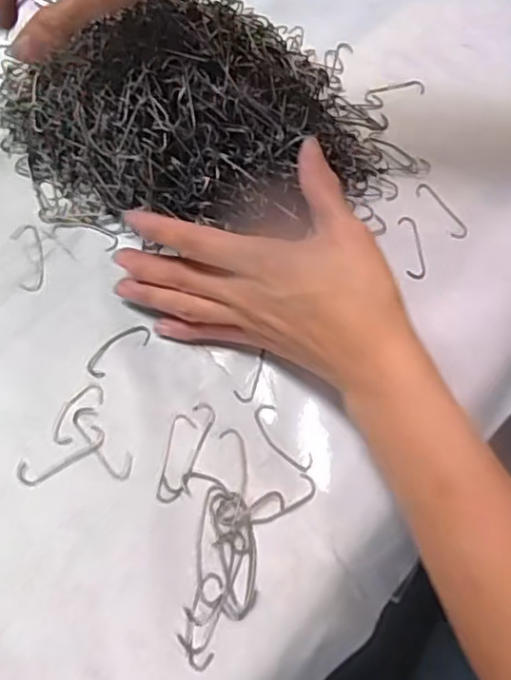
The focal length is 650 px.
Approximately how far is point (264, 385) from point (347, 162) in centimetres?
14.5

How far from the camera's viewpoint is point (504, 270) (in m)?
0.390

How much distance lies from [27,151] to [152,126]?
0.103m

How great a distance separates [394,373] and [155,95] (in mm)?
193

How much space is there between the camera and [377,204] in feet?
1.322

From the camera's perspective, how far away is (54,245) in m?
0.391

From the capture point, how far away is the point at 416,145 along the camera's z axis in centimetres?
41.5

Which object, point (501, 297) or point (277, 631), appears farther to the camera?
point (501, 297)

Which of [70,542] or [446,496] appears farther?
[70,542]

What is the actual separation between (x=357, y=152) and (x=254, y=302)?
14.5 centimetres

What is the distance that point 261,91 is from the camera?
0.354 m

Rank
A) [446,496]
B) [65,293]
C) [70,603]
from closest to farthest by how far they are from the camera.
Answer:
1. [446,496]
2. [70,603]
3. [65,293]

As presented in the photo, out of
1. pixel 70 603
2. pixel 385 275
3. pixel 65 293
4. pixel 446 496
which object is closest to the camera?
pixel 446 496

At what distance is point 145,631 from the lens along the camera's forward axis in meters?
0.343

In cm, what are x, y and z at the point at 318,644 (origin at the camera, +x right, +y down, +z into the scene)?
(3.2, 13.5, 35.6)

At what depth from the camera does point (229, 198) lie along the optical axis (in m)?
0.364

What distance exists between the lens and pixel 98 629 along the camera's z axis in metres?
0.345

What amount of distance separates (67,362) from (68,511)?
0.072 metres

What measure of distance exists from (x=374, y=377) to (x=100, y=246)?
0.183 metres

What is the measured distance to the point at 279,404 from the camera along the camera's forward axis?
1.218 ft

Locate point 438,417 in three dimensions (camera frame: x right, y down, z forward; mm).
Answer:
(79, 30, 293)

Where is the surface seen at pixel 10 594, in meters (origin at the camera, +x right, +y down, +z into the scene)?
(-0.111, 0.109, 0.349)
